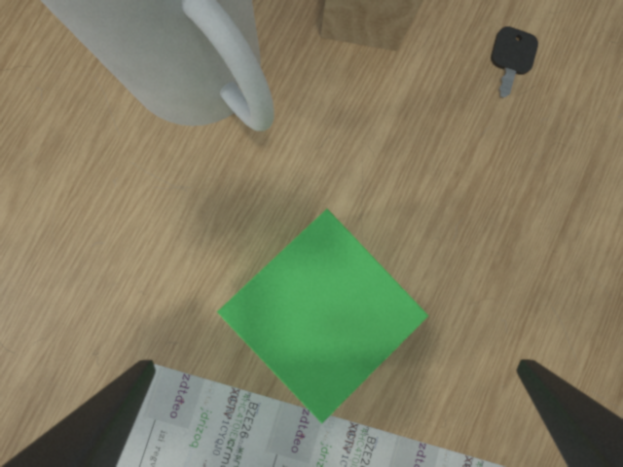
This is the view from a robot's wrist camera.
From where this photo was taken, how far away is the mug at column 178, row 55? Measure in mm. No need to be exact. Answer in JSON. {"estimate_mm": 133}
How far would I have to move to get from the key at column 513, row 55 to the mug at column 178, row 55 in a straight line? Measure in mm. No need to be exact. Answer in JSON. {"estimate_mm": 199}
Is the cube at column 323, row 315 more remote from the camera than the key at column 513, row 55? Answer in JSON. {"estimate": false}
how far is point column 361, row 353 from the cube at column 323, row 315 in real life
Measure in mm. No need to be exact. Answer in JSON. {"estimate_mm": 22}
